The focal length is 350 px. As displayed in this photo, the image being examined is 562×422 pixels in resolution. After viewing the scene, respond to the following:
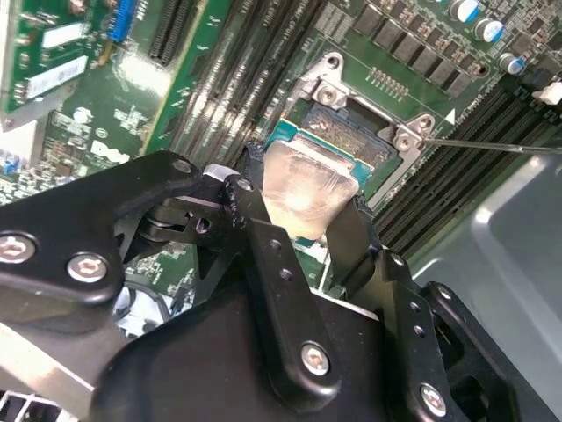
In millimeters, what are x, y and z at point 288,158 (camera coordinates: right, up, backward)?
(4, 20, -138)

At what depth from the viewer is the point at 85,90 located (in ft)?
0.540

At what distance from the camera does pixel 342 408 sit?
6.3 cm

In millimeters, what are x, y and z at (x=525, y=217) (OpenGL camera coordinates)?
(127, -4, -178)

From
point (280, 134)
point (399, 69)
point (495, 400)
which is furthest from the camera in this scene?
point (399, 69)

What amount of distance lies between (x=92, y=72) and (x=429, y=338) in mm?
173

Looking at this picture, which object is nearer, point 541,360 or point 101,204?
point 101,204

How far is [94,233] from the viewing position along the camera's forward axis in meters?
0.068

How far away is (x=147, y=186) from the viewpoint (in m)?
0.089

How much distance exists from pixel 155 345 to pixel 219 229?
0.174ft

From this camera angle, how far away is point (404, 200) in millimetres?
197

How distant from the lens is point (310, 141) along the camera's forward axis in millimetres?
137

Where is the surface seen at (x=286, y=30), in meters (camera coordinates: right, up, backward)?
(0.003, 0.077, -0.148)

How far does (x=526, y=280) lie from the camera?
0.162 metres

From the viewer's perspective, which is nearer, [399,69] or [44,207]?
[44,207]

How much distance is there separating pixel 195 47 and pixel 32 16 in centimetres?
5.4

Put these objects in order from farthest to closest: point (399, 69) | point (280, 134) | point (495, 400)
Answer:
point (399, 69) > point (280, 134) > point (495, 400)

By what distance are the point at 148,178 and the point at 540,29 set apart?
17.1 centimetres

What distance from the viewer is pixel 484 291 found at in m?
0.178

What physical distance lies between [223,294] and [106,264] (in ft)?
0.082

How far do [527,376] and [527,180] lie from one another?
0.327 feet

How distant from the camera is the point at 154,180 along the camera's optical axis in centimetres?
9.2

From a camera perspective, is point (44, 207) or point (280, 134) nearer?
point (44, 207)
